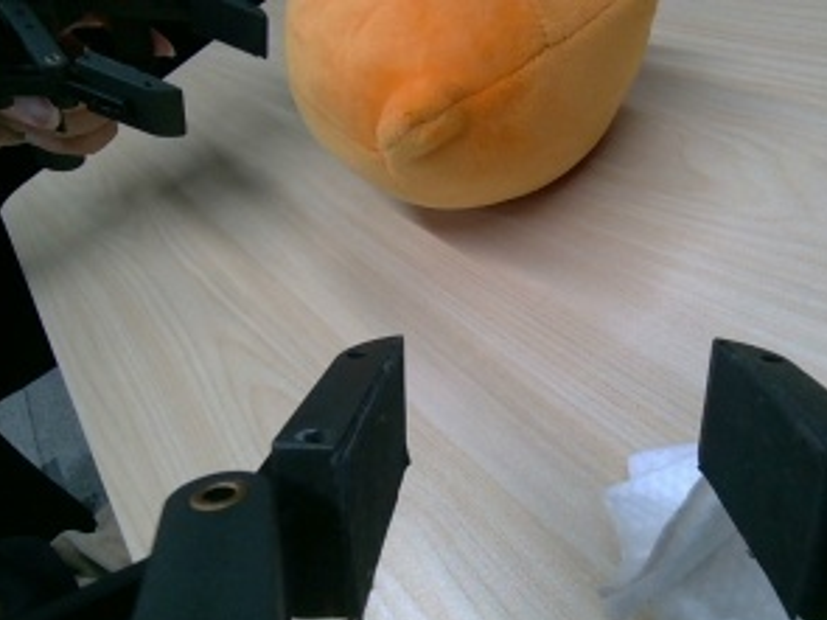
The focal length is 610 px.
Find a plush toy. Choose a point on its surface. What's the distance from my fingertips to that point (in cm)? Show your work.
Where the fingertips would meet: at (543, 372), depth ≈ 11.2 cm
Plush toy: at (461, 91), depth ≈ 18.1 cm
Forward = object depth - fingertip depth = 18.1 - 11.2 = 6.9 cm
Right of the fingertips ≈ -1.9 cm
Down from the fingertips ≈ -7.9 cm
Distance = √(forward² + right² + down²) = √(6.9² + (-1.9)² + (-7.9)²) = 10.7 cm
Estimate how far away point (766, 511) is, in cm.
8.2
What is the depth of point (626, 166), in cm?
23.6
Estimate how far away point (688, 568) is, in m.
0.136
